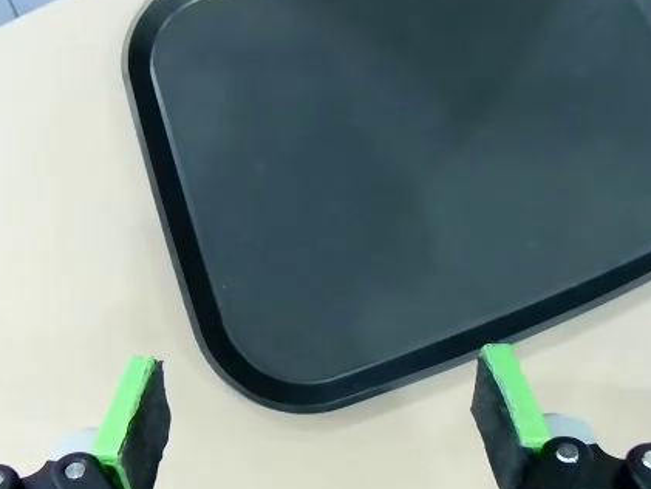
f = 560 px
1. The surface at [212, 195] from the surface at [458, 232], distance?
It's about 13.5 cm.
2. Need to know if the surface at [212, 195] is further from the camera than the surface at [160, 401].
Yes.
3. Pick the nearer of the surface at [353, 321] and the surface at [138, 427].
The surface at [138, 427], by the look of it.
